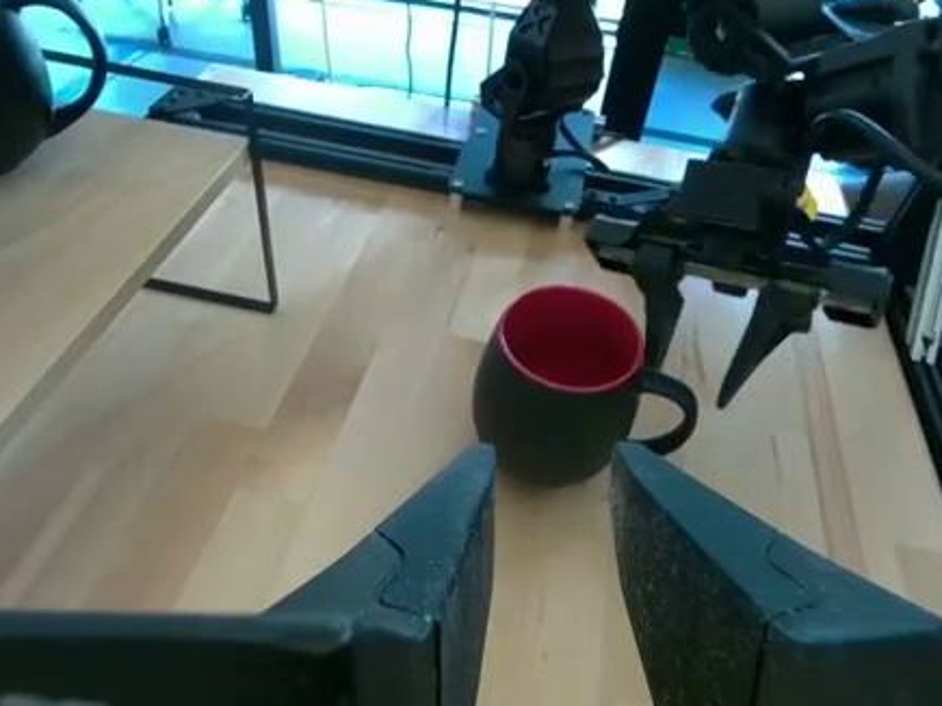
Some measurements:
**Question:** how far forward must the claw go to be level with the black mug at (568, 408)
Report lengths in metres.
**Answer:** 0.259

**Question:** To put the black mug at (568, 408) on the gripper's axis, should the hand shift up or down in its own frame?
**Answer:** down

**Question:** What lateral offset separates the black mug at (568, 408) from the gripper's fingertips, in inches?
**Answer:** 1.4 right

